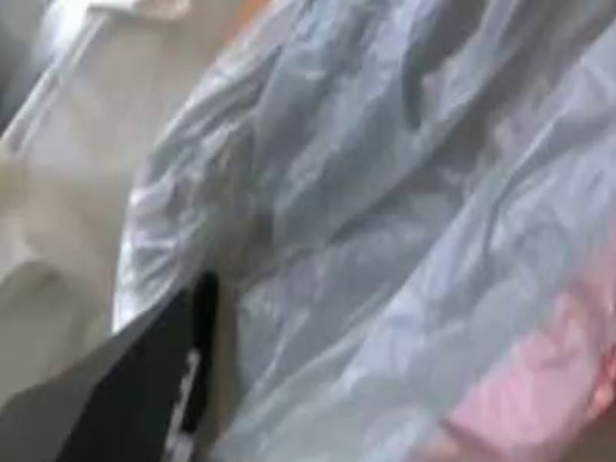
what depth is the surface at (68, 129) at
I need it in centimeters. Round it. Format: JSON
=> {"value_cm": 65}
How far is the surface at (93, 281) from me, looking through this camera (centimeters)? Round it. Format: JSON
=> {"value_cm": 56}
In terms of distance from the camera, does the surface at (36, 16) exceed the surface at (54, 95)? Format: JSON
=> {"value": true}
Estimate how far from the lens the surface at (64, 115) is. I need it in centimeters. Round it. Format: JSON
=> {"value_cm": 65}
